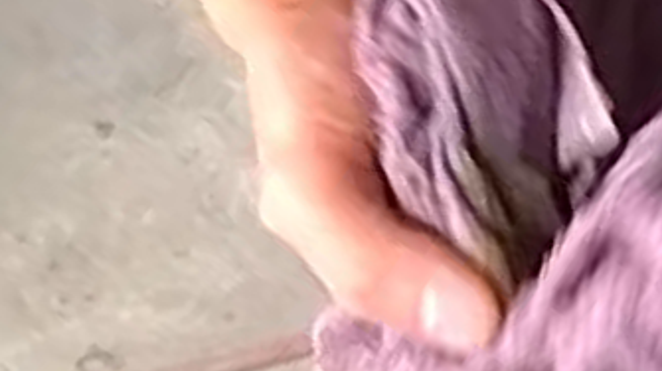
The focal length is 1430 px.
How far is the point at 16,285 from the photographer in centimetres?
129.5

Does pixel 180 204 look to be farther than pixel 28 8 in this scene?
No

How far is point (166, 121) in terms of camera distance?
143.3 centimetres

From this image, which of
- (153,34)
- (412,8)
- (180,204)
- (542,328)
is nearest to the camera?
(542,328)

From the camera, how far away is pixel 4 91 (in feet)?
5.015

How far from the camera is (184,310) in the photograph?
4.082 ft

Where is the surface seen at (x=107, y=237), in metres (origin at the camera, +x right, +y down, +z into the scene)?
(-0.199, 0.047, 1.324)

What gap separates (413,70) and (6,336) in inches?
39.11

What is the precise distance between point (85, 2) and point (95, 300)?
0.451m

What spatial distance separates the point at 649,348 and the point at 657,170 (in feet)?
0.118

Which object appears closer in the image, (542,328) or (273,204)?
(542,328)

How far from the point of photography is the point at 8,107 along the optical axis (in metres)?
1.504

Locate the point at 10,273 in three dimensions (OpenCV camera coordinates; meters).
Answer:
(-0.280, 0.078, 1.307)

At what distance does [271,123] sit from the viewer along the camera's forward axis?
0.332 meters

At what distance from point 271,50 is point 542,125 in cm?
6.9

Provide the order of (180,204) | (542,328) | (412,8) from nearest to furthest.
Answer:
(542,328) → (412,8) → (180,204)

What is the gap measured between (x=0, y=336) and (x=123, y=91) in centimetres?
33.1

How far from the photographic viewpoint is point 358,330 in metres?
0.333

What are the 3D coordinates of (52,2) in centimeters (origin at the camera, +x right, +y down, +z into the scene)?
(-30.1, -19.9, 161.3)

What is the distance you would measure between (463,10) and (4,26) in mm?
1351

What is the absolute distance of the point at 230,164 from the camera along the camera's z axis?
1375mm

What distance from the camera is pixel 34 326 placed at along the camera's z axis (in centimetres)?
125.6

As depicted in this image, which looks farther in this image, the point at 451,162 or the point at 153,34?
the point at 153,34
